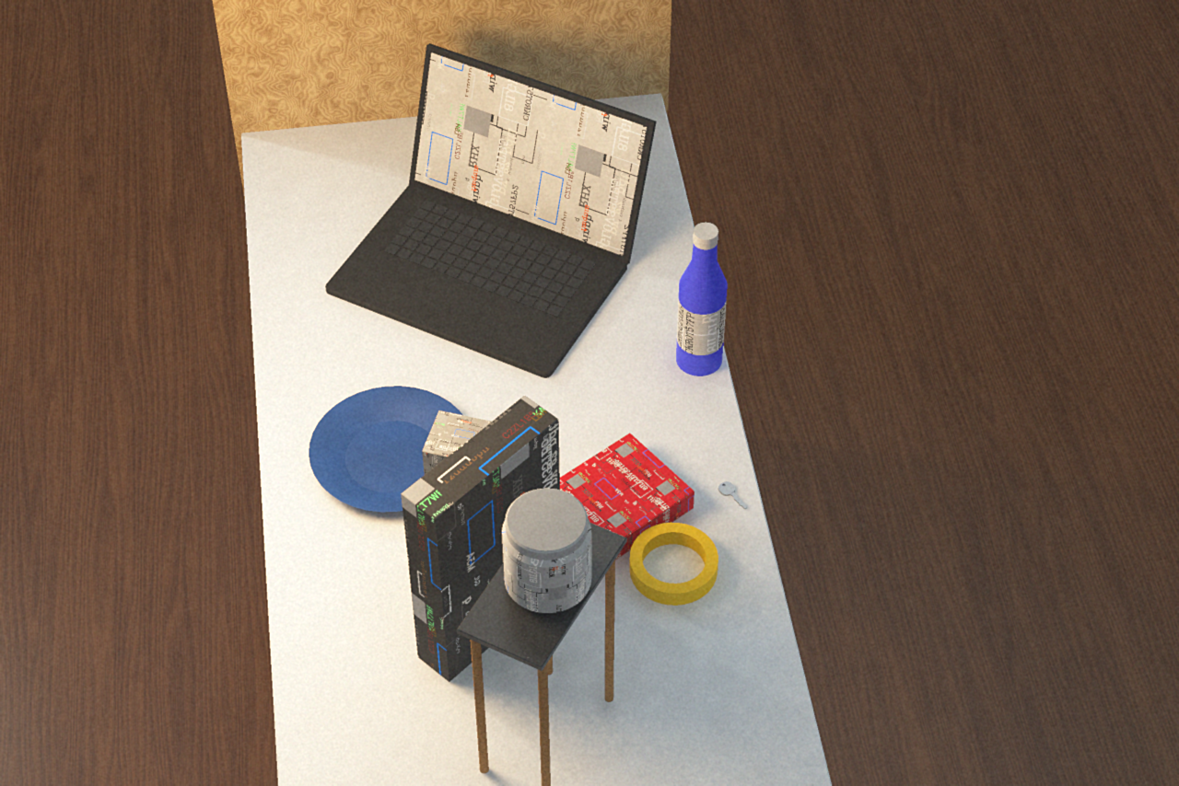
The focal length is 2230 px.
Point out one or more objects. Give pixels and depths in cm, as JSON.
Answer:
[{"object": "box", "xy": [471, 524], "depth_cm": 239.2}, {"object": "key", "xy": [730, 491], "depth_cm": 273.5}]

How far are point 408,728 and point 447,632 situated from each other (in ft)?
0.405

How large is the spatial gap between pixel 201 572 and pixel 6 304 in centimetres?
73.1

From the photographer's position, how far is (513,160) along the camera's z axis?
2.994 m

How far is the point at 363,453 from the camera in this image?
9.103ft

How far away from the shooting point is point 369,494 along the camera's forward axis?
2726 millimetres

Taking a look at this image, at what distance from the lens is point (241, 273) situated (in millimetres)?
4051

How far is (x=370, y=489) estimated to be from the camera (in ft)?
8.978

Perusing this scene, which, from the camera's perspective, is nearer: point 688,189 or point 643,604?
point 643,604

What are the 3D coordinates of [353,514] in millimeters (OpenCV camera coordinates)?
(-287, 147, 2716)

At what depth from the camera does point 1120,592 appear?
3.577 metres

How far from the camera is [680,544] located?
2.683 m

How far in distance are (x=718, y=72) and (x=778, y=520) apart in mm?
1127

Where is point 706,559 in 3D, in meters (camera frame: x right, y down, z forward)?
(0.139, 0.196, 2.640)

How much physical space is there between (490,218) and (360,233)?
178 mm

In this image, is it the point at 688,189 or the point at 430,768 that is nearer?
the point at 430,768

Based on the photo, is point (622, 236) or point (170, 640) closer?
point (622, 236)

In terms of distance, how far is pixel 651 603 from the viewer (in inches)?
103.43
